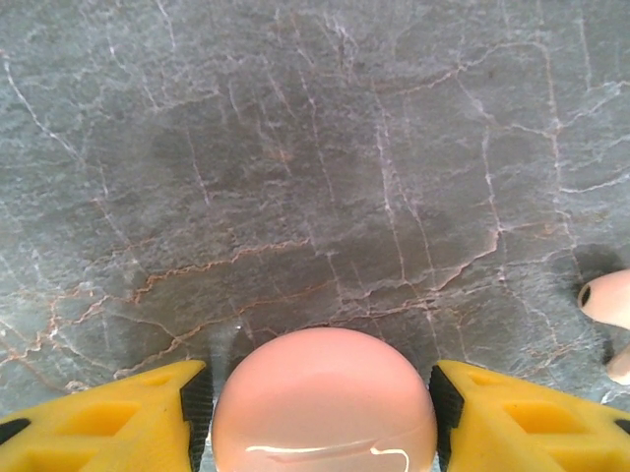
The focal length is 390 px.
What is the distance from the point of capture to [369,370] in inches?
3.06

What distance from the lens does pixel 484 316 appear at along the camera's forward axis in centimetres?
9.1

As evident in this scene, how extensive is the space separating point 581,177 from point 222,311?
0.08 metres

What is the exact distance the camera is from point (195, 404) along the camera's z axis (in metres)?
0.08

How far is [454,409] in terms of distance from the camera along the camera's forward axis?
7.8 centimetres

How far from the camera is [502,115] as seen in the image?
0.08 metres

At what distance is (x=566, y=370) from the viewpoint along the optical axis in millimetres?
97

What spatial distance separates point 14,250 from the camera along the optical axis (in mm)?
81

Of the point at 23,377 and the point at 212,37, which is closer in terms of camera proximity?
the point at 212,37

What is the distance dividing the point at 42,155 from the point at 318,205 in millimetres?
55

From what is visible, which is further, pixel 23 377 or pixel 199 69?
pixel 23 377

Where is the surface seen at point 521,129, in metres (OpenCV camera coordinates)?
(0.041, -0.021, 0.077)

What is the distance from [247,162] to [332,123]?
0.02 meters

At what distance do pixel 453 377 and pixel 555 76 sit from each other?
64 mm

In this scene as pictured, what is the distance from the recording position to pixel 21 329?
87mm

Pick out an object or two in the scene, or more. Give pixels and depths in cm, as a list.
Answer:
- pink disc (325, 398): 7.4 cm

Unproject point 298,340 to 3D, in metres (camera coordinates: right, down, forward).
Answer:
(-0.004, 0.023, 0.081)
